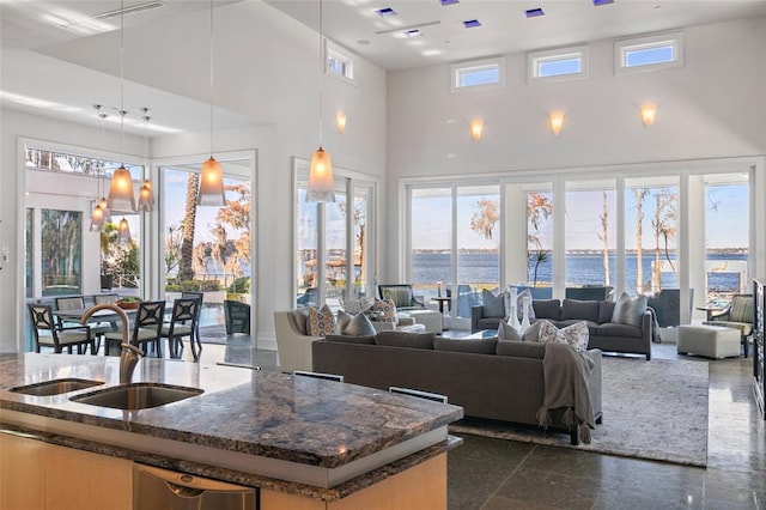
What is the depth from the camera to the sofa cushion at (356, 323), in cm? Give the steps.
Edges: (338, 324), (374, 327)
Actual span parallel to the image plane ≈ 38.2 cm
Span in pixels = √((374 − 338)² + (327 − 324)²) = 36 px
Focal length ≈ 610 px
Depth = focal length × actual span ÷ span in pixels = 610 × 38.2 ÷ 36 = 647.3 cm
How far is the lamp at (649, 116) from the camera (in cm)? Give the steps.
Edges: (647, 103), (647, 126)
Actual span parallel to the image plane ≈ 38.2 cm
Span in pixels = 126 − 103 = 23 px
Depth = focal length × actual span ÷ span in pixels = 610 × 38.2 ÷ 23 = 1013.1 cm
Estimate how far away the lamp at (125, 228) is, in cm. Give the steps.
Edges: (124, 217), (126, 243)
Actual span parallel to the image plane ≈ 39.9 cm
Span in pixels = √((126 − 124)² + (243 − 217)²) = 26 px
Depth = focal length × actual span ÷ span in pixels = 610 × 39.9 ÷ 26 = 936.1 cm
